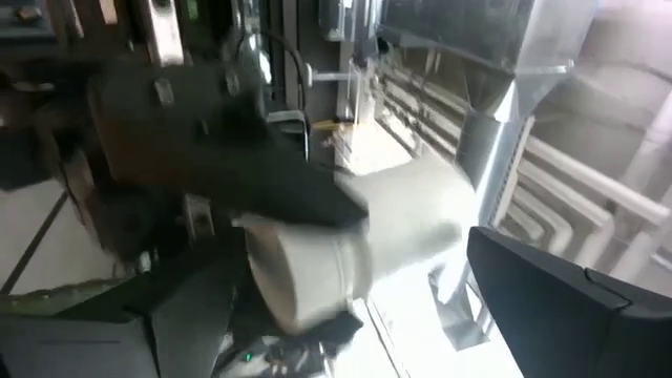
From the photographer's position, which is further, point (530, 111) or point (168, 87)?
point (530, 111)

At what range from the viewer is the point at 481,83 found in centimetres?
195.5

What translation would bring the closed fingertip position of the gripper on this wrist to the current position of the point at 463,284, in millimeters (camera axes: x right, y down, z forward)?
(1006, 745, 2577)

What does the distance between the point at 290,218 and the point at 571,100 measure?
95.19 inches

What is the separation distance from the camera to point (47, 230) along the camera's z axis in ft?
8.76

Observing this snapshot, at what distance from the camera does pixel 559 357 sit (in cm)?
7.2

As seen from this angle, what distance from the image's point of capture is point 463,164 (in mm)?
2211

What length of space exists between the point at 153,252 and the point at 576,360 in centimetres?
14.1

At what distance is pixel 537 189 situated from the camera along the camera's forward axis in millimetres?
2138

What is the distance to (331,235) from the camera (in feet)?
0.32

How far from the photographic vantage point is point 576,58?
1923 millimetres

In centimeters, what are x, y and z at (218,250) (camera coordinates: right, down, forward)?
(-2.9, 1.6, 8.7)

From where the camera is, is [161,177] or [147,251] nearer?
[161,177]

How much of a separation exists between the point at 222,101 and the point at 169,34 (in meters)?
0.03

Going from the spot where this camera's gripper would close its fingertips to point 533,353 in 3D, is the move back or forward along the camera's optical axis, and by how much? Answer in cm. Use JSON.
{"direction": "back", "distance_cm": 3.0}

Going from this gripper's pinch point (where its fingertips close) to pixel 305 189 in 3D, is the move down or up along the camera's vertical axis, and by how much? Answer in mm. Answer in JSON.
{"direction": "up", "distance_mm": 18}

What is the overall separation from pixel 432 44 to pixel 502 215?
1.30 meters

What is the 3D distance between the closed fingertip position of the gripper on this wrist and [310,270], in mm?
22

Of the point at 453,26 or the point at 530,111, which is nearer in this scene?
the point at 530,111

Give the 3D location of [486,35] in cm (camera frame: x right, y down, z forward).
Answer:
(83.3, -83.1, 186.0)

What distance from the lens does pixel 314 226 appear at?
96 millimetres

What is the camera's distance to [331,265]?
98 millimetres

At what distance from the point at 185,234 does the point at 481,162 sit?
2178 mm

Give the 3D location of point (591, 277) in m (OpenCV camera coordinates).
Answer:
(0.054, 0.019, 0.070)

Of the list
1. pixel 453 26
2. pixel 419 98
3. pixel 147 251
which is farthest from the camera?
pixel 419 98

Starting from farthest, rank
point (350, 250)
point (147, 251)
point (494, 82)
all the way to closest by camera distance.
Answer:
point (494, 82), point (147, 251), point (350, 250)

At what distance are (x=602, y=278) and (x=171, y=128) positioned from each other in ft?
0.41
